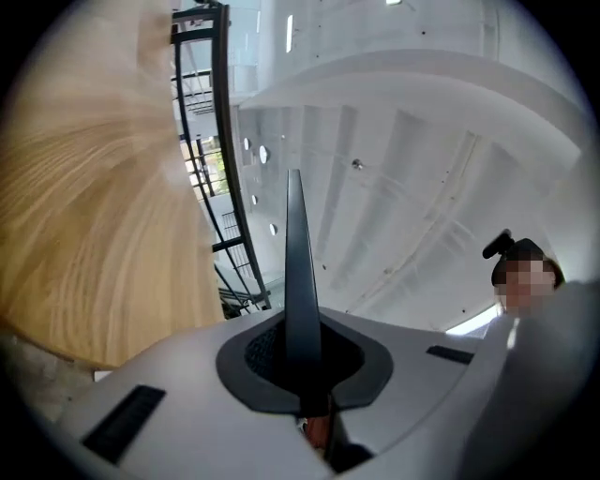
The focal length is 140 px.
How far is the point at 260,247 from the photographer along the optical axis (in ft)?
23.821

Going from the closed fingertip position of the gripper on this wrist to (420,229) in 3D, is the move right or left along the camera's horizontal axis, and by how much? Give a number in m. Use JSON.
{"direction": "right", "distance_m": 2.056}

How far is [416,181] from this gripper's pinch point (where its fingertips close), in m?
2.889

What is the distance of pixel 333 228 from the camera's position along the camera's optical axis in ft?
14.763

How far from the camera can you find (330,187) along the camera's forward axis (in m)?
4.038

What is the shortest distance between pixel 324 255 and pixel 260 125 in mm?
6653

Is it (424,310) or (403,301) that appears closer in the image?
(424,310)

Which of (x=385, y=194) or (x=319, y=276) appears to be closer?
(x=385, y=194)

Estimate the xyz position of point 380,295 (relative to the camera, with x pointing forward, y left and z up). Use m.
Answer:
(3.260, -2.113, -1.486)

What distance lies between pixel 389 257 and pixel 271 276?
529.1cm

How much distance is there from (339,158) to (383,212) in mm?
1803

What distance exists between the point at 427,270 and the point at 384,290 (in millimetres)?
1268

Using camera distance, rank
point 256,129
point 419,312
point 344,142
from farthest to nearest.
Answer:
1. point 256,129
2. point 344,142
3. point 419,312

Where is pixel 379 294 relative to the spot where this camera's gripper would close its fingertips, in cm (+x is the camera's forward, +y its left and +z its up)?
(316.3, -208.2, -140.9)

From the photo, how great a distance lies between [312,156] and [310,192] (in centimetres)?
127.5

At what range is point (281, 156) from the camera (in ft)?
17.902

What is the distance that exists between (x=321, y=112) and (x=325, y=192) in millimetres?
2386

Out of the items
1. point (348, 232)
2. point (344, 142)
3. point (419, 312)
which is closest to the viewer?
point (419, 312)

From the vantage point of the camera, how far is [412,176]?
6.395 feet

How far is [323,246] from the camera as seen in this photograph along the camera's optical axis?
17.470ft

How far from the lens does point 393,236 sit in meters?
2.662

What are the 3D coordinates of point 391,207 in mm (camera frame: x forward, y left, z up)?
(2536, -1862, 627)

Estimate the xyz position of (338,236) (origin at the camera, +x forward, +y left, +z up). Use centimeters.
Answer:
(438.6, -126.4, 6.5)

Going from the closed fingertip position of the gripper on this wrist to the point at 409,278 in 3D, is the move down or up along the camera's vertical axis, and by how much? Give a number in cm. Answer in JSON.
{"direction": "down", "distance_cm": 77.1}

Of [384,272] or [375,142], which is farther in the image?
[384,272]

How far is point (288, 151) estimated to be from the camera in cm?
506.8

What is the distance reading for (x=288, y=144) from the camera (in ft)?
16.072
